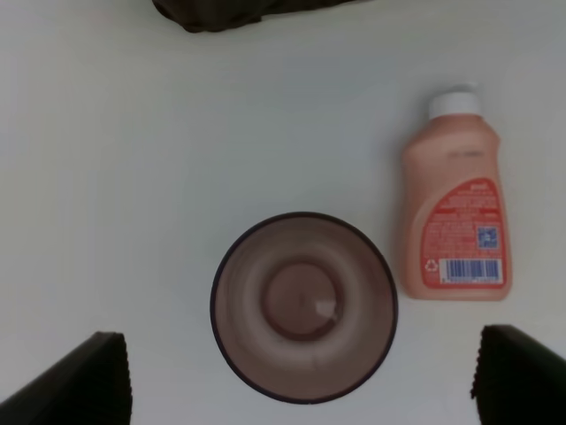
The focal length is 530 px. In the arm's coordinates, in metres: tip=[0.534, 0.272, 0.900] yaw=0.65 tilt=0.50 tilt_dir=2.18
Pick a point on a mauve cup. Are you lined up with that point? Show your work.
Mauve cup: pixel (303, 298)
Where the gripper would land: (285, 300)
Offset right in the image ≈ 0.010 m
Offset up in the image ≈ 0.000 m
Image right, in the arm's axes = (cos(yaw), sin(yaw)) = (cos(0.65), sin(0.65)) = (0.796, 0.605)
Image up, in the arm's axes = (-sin(yaw), cos(yaw)) = (-0.605, 0.796)
Move = offset right · image right + offset up · image up = 0.010 · (0.796, 0.605) + 0.000 · (-0.605, 0.796) = (0.008, 0.006) m
New position = tip + move = (0.534, 0.272) + (0.008, 0.006) = (0.542, 0.278) m
Distance to move = √(0.008² + 0.006²) = 0.010 m
Lined up (within 0.02 m)? 0.010 < 0.02, so yes
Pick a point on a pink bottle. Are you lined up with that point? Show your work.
Pink bottle: pixel (456, 256)
Where the gripper would land: (285, 300)
Offset right in the image ≈ 0.083 m
Offset up in the image ≈ 0.023 m
Image right, in the arm's axes = (cos(yaw), sin(yaw)) = (cos(0.65), sin(0.65)) = (0.796, 0.605)
Image up, in the arm's axes = (-sin(yaw), cos(yaw)) = (-0.605, 0.796)
Move = offset right · image right + offset up · image up = 0.083 · (0.796, 0.605) + 0.023 · (-0.605, 0.796) = (0.052, 0.069) m
New position = tip + move = (0.534, 0.272) + (0.052, 0.069) = (0.586, 0.341) m
Distance to move = √(0.052² + 0.069²) = 0.086 m
Lined up (within 0.02 m)? 0.086 ≥ 0.02, so no
